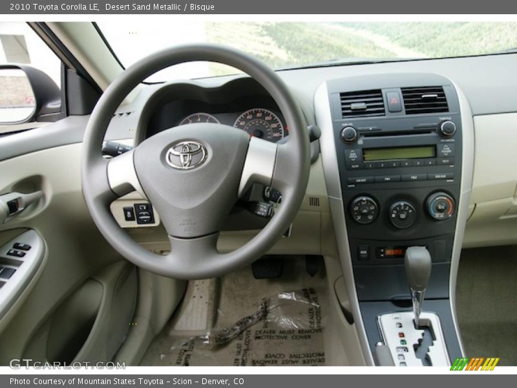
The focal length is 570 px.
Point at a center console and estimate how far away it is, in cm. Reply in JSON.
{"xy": [397, 200], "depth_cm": 106.4}
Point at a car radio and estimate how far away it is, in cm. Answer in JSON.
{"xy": [399, 151], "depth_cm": 105.8}
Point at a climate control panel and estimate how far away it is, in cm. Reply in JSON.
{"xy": [402, 209], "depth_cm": 105.8}
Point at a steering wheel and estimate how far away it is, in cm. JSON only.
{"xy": [196, 172], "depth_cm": 87.0}
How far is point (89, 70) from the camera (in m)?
1.12
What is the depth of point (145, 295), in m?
1.39
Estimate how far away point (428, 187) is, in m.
1.06
